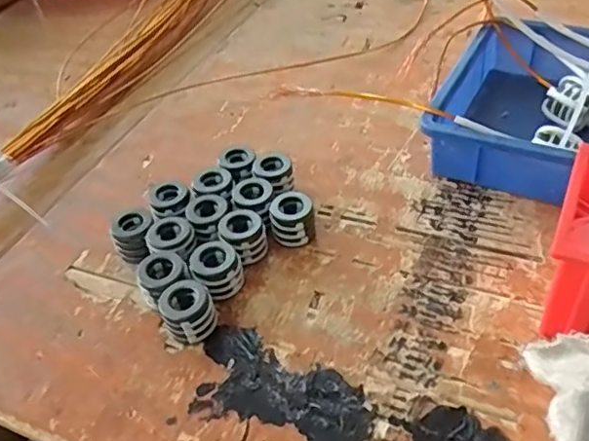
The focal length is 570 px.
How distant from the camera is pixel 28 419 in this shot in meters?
0.513

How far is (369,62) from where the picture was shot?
0.931 m

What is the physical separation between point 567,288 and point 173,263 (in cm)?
36.4

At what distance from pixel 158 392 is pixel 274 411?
112mm

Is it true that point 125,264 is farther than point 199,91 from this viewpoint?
No

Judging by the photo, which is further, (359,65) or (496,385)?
(359,65)

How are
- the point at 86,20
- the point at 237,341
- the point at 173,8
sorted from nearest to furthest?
the point at 237,341 → the point at 173,8 → the point at 86,20

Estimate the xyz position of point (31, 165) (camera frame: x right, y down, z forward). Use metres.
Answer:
(-0.368, -0.078, 0.792)

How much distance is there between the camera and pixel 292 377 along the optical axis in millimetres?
515

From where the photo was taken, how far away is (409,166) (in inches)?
28.65

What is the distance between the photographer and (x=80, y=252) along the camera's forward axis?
66.3cm

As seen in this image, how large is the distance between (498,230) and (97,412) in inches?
17.85

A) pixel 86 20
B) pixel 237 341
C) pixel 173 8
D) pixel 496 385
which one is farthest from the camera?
pixel 86 20

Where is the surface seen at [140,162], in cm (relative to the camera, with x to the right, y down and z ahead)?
(-21.2, -8.1, 78.2)

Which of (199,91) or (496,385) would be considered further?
(199,91)

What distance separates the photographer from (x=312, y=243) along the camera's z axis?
638 millimetres

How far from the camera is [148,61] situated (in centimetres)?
99.9

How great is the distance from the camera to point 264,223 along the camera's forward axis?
2.063ft

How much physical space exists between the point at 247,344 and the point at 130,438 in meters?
0.131

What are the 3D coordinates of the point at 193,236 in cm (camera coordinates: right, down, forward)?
(-10.9, 1.7, 61.5)

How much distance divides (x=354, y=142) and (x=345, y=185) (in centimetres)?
9.4

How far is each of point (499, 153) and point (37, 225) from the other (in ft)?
1.846

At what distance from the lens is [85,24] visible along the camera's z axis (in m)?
1.233
